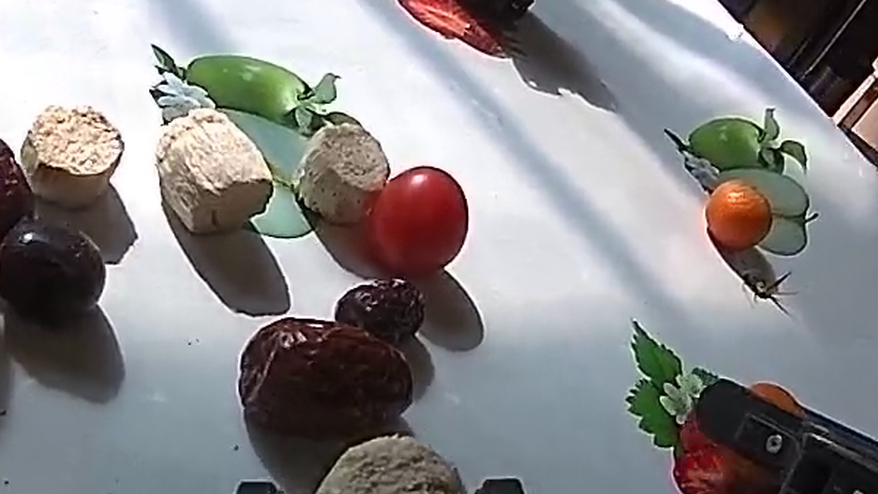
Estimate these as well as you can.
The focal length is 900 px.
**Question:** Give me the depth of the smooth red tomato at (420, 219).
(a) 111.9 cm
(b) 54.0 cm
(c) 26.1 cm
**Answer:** c

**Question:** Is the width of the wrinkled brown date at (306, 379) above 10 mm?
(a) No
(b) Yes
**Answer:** b

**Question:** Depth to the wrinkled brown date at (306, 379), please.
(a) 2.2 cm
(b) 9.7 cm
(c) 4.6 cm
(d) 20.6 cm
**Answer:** d

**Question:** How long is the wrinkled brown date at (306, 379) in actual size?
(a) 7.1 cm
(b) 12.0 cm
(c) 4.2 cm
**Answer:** c

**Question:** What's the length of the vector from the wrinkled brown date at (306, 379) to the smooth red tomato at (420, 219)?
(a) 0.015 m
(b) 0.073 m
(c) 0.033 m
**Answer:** b

